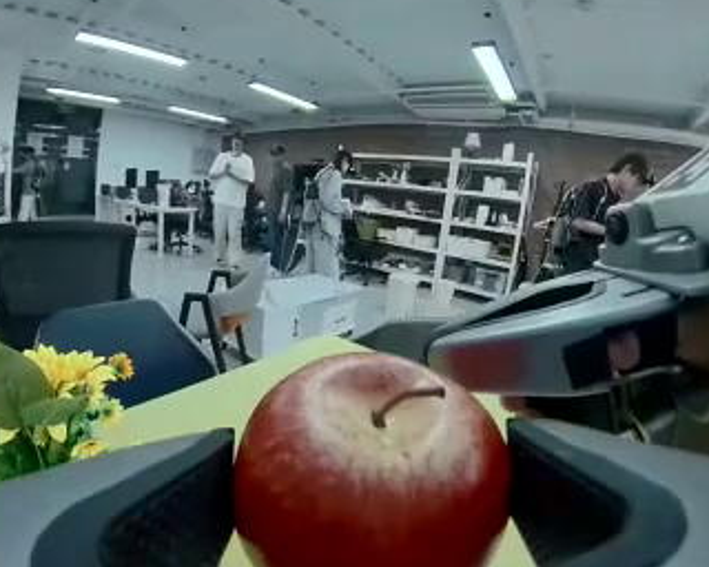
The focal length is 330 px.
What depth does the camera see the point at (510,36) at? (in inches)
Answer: 90.3 in
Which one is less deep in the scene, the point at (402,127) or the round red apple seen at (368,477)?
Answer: The round red apple seen at (368,477)
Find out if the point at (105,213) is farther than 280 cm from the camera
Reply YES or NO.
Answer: YES
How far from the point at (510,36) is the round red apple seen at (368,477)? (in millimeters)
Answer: 3383 mm
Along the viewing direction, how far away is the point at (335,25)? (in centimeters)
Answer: 286.3 cm
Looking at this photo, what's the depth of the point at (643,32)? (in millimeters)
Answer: 1756 mm
